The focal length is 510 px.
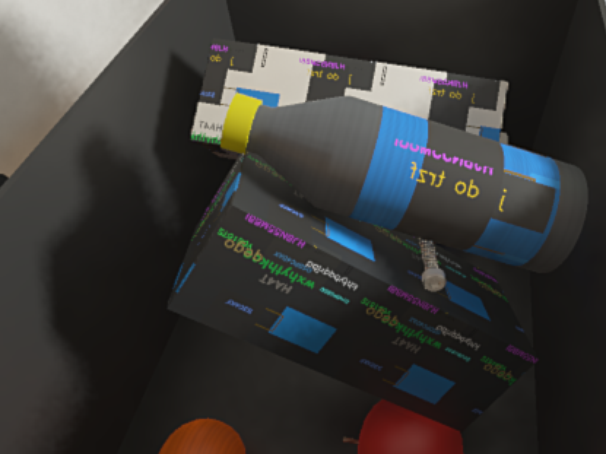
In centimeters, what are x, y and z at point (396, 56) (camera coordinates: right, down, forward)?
(8.4, -15.4, 44.7)

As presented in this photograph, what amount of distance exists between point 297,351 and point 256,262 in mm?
61

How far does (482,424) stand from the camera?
372mm

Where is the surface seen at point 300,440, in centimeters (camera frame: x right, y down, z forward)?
(-0.1, 15.1, 38.2)

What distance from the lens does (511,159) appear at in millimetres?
249

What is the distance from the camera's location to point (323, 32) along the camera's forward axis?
0.448m

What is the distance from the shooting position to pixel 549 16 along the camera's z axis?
38.2 centimetres

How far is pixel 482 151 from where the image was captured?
0.816ft

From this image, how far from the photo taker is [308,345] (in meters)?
0.280

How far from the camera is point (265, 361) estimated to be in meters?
0.422

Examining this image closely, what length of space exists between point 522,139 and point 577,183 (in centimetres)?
25.4

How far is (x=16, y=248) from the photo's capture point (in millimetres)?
268

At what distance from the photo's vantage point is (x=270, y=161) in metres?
0.264

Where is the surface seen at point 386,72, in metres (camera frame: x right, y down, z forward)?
(0.056, -0.104, 0.335)
